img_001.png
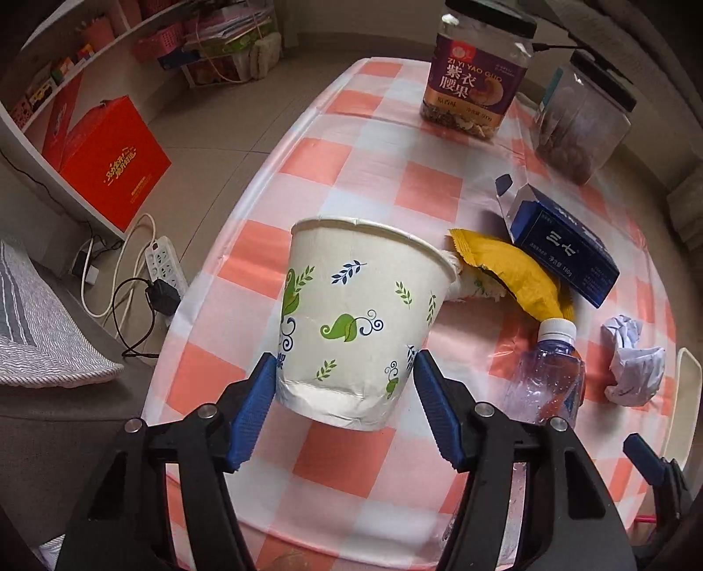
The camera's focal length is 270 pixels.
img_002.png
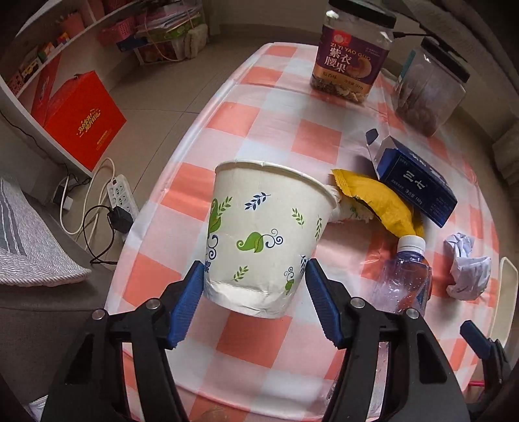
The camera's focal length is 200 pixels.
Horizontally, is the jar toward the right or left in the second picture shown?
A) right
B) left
A
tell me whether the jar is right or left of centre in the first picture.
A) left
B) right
B
